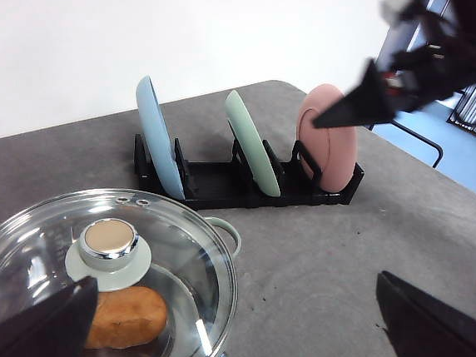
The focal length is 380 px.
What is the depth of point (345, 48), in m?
1.418
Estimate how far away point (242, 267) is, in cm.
57.4
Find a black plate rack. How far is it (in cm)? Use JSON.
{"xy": [214, 185], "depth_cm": 71.0}
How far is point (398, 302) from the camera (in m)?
0.096
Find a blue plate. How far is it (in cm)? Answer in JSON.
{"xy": [153, 124], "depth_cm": 52.9}
